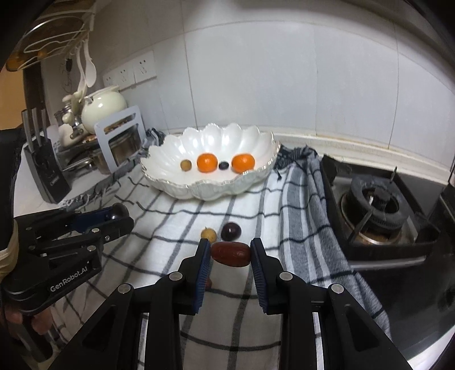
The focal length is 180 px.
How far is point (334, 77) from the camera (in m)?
0.301
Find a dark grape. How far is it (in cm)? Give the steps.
Pixel: (230, 230)
Edges: (221, 231), (241, 231)
Apparent size = 241 - 221 = 20 px
True size: about 2.7 cm
Distance from the camera = focal length * true size / apparent size = 180 * 2.7 / 20 = 24.3 cm
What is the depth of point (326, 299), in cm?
6.3
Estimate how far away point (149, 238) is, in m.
0.249
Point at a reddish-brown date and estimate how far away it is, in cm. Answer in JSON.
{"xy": [230, 254], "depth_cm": 11.7}
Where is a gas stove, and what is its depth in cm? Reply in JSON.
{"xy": [378, 205], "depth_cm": 19.8}
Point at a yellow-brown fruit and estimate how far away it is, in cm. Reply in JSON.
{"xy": [208, 233], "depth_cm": 22.9}
